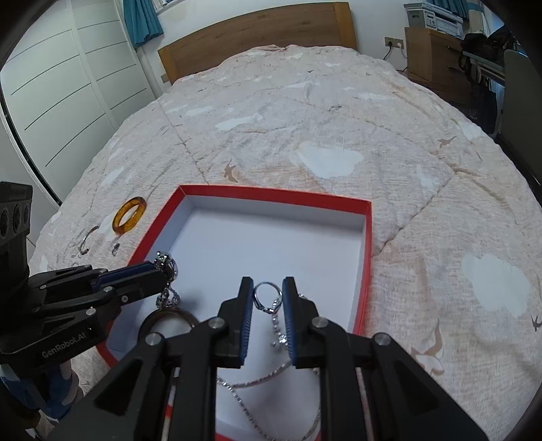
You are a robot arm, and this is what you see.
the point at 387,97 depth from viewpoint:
15.0 inches.
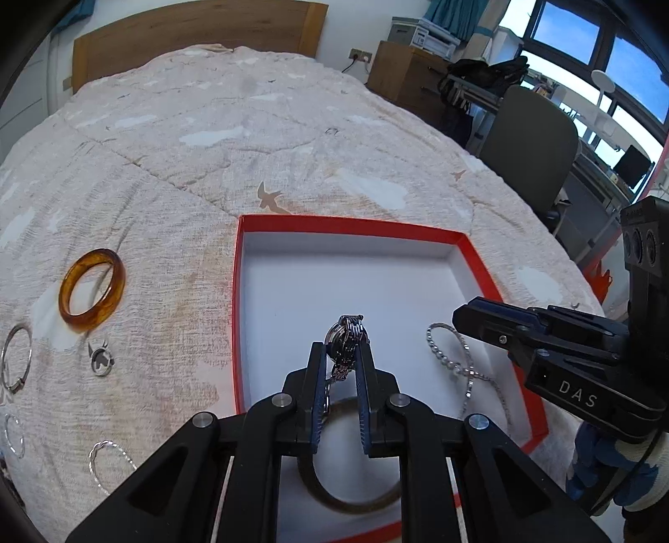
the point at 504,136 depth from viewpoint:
30.5 inches.
